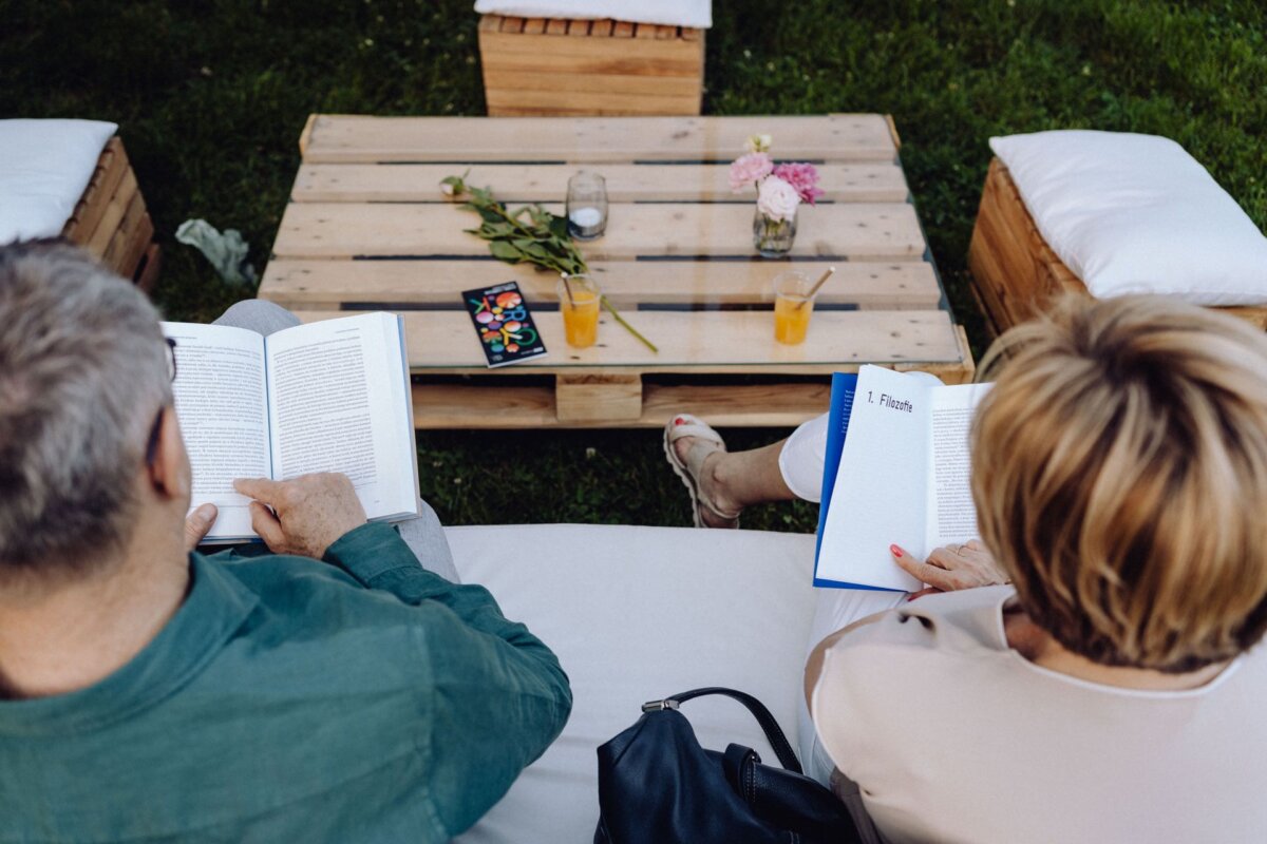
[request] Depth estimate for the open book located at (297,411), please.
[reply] 132.0 cm
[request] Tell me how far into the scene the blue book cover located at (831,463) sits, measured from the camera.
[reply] 134.5 cm
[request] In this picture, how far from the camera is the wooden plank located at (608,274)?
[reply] 180.3 cm
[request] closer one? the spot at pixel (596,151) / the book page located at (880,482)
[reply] the book page located at (880,482)
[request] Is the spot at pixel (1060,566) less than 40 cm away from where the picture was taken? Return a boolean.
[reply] false
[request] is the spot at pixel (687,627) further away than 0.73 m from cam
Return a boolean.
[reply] true
